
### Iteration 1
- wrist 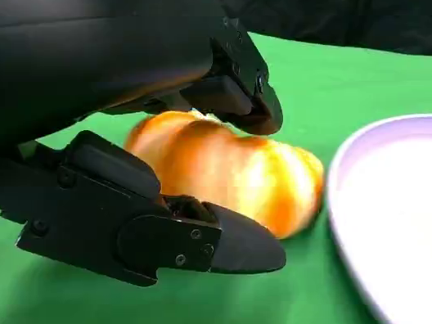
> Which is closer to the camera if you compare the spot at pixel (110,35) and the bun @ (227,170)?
spot at pixel (110,35)
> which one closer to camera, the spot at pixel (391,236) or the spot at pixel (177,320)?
spot at pixel (177,320)
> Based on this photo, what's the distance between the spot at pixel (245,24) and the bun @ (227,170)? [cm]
70.6
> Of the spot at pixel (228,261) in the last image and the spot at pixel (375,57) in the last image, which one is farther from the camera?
spot at pixel (375,57) in the last image

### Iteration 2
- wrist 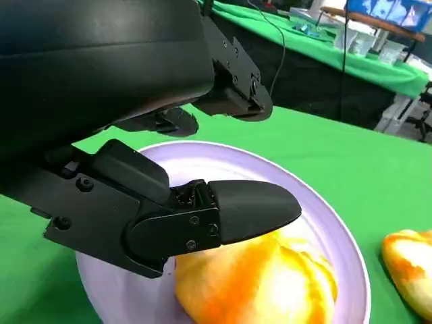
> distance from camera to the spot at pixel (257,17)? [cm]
75.5
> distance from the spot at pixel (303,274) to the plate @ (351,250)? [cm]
7.9
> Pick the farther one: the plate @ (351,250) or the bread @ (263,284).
plate
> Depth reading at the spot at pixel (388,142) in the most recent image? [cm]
46.6
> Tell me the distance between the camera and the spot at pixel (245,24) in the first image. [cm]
75.4
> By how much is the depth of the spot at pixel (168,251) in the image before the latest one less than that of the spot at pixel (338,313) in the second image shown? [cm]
7.5
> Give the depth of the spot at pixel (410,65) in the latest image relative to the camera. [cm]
77.9
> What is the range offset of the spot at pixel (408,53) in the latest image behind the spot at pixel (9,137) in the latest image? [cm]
76.6
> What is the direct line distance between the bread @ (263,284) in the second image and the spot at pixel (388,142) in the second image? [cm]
44.6
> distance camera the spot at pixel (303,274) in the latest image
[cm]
14.1
